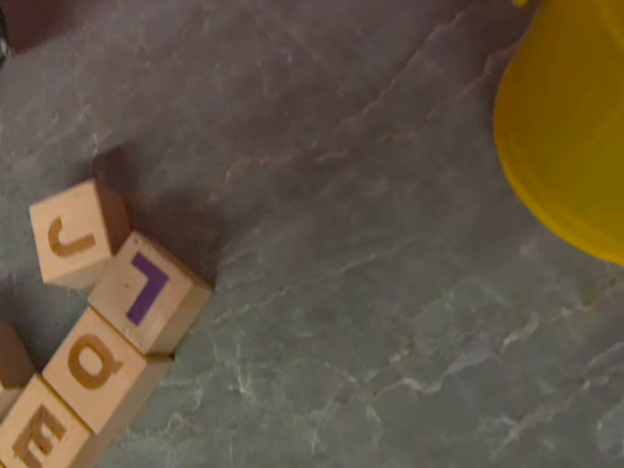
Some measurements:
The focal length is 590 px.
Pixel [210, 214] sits 23.7 centimeters from the camera.
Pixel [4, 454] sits 19.6 centimeters from the camera.
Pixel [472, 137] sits 23.5 centimeters from the camera.
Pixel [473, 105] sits 23.7 centimeters from the camera.
